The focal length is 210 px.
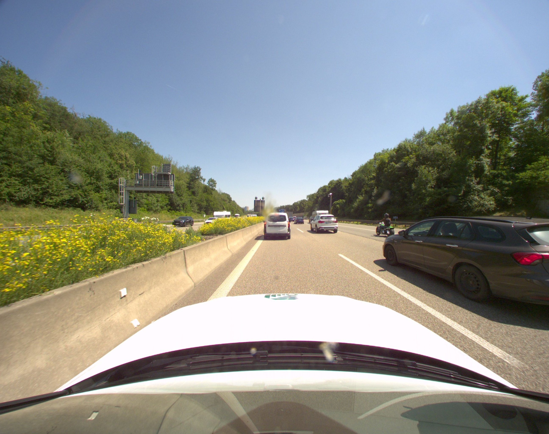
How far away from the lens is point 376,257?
7.36 metres

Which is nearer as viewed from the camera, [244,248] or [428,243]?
[428,243]

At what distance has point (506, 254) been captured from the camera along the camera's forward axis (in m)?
3.12

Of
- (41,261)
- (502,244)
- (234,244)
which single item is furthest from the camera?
(234,244)

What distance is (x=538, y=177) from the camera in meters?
22.3

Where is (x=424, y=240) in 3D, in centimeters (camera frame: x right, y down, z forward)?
(348, 58, 490)

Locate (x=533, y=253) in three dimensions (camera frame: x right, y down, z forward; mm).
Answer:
(3542, 514, 2856)

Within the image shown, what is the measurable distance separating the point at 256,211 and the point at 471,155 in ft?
105

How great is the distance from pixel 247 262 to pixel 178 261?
2.95m

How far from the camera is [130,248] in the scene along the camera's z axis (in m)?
3.31

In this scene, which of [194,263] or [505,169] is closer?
[194,263]

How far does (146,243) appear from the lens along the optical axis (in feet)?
11.5

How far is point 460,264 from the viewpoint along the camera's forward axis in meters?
3.85

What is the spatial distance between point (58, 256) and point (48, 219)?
3235 centimetres

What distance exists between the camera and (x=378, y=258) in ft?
23.9

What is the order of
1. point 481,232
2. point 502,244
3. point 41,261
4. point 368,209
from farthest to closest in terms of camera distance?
point 368,209 > point 481,232 > point 502,244 > point 41,261

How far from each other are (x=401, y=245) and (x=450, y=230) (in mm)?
1430

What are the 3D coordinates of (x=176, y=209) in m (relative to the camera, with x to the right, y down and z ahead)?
(-32.37, -2.09, 65.17)

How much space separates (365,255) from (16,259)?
8315 mm

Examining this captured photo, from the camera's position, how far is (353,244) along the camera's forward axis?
35.9ft

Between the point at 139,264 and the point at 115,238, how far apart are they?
0.52 metres

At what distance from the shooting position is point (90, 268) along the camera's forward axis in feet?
7.46
